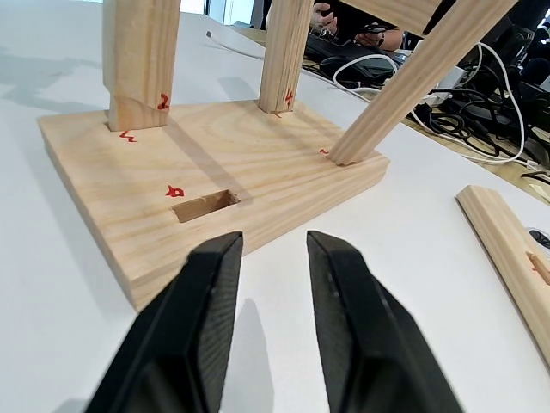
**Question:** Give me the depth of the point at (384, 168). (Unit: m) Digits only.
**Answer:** 0.253

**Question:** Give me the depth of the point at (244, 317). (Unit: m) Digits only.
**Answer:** 0.135

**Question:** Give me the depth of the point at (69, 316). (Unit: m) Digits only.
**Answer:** 0.114

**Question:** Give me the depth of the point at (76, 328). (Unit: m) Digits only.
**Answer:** 0.112

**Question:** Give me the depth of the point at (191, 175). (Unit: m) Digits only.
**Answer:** 0.159

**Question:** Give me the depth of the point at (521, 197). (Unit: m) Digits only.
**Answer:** 0.337

